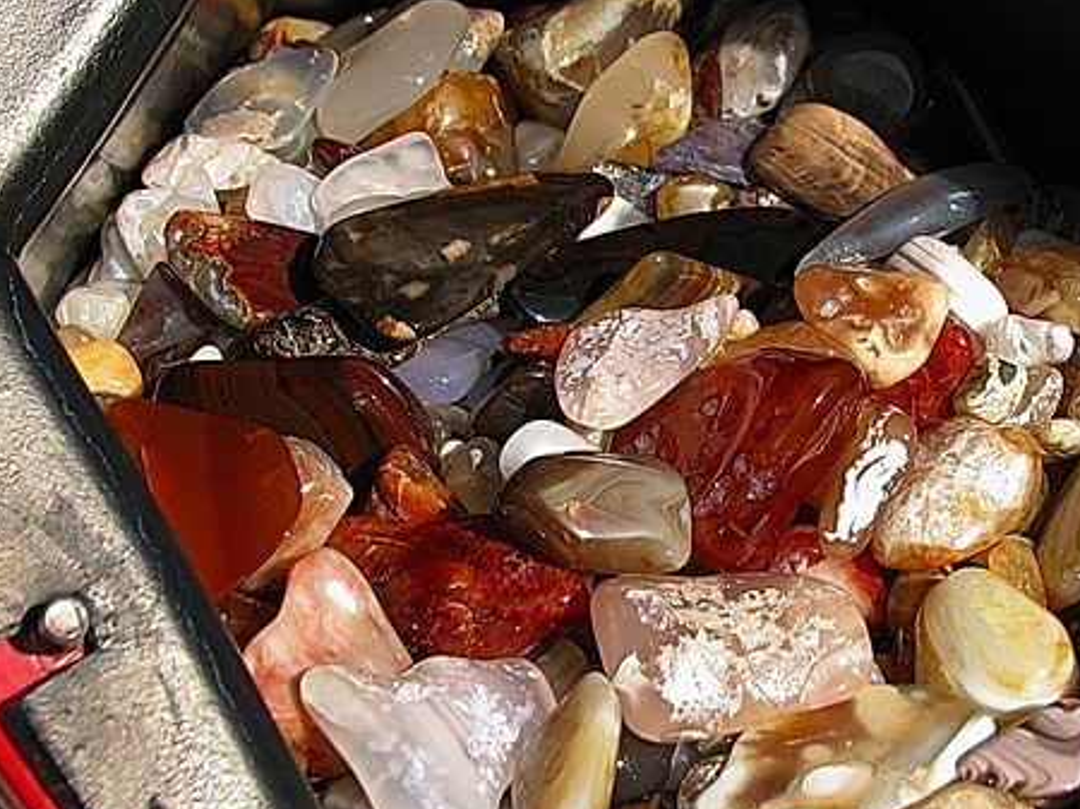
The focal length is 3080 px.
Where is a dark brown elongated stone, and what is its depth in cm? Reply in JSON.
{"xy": [678, 234], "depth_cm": 45.8}
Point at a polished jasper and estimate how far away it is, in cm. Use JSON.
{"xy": [450, 250], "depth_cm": 44.1}
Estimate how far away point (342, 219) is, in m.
0.449
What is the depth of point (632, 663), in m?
0.401
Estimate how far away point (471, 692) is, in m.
0.397
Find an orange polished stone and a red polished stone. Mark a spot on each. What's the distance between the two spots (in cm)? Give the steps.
Orange polished stone: pixel (212, 486), depth ≈ 40.3 cm
Red polished stone: pixel (462, 586), depth ≈ 41.3 cm
Difference in the image plane ≈ 3.5 cm
Depth difference = 41.3 - 40.3 = 1.0 cm
Straight-line distance = √(difference in the image plane² + depth difference²) = √(3.5² + 1.0²) = 3.6 cm
